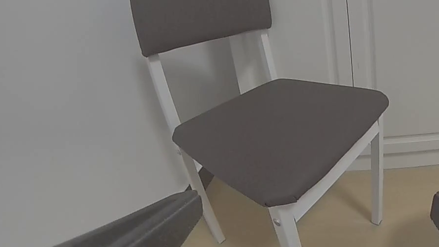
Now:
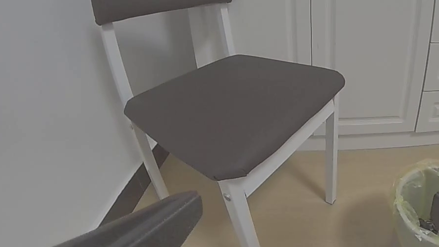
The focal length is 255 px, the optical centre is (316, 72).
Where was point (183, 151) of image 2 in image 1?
[232, 177]
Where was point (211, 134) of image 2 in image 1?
[260, 160]
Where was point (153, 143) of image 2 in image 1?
[199, 166]
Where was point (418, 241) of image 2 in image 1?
out of view
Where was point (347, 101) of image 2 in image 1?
[392, 120]
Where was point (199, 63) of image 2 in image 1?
[242, 89]
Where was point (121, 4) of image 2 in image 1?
[165, 36]
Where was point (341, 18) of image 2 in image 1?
[379, 37]
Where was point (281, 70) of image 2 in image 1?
[324, 93]
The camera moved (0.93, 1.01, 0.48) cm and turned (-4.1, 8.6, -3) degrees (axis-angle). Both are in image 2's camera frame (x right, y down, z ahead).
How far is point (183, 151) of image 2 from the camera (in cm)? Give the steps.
Match in image 1: (232, 177)
Lens distortion: too large to triangulate
Depth ≈ 33.4 cm
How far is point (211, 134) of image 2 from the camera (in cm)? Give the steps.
Match in image 1: (260, 160)
Lens distortion: too large to triangulate
Depth ≈ 37.5 cm
